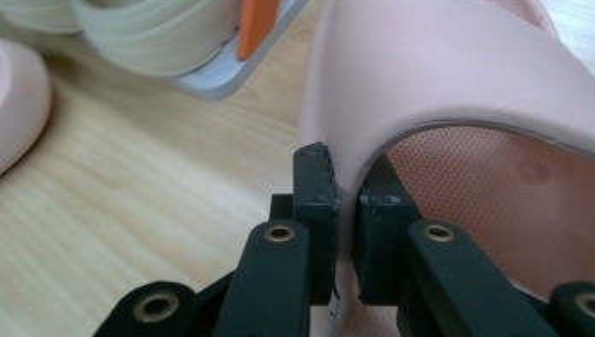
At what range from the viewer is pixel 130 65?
0.751ft

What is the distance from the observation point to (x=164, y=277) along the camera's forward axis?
0.203 meters

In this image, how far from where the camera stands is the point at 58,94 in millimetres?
266

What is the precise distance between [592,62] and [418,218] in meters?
0.233

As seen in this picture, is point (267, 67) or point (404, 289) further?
point (267, 67)

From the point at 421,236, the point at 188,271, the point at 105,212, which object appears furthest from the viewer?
the point at 105,212

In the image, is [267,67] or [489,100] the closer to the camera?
[489,100]

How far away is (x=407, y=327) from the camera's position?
0.243ft

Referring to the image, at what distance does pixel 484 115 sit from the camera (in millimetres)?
78

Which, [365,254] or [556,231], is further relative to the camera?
[556,231]

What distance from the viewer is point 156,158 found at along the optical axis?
234 mm

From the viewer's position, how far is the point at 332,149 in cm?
9.8

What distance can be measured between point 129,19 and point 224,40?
61mm

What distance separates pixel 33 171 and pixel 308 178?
232 millimetres

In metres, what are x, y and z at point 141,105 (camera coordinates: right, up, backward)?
(-0.106, 0.043, -0.253)

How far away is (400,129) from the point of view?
0.270 ft

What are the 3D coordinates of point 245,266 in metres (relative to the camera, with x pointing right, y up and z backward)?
(-0.009, -0.016, -0.063)

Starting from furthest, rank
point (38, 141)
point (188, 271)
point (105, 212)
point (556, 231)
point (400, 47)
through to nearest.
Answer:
point (38, 141), point (105, 212), point (188, 271), point (556, 231), point (400, 47)

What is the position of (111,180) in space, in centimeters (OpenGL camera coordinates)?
(-11.4, -0.7, -23.1)

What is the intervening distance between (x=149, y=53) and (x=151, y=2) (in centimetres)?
3.0

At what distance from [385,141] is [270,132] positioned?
15.3 centimetres

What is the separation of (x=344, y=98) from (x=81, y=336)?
7.33 inches

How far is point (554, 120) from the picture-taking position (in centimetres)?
7.8
